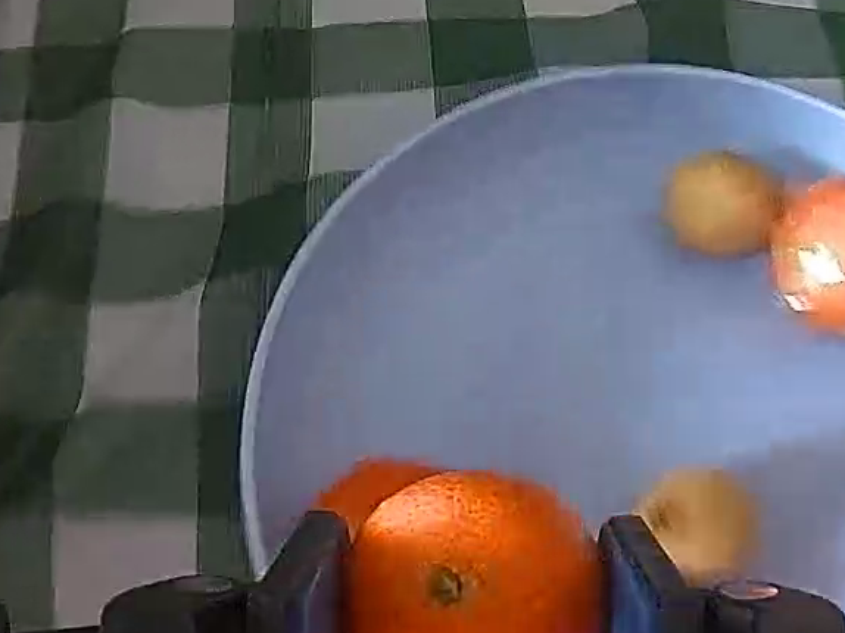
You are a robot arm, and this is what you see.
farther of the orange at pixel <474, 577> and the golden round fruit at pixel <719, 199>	The golden round fruit.
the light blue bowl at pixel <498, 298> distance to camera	25.2 centimeters.
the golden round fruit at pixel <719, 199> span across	2.7 centimeters.
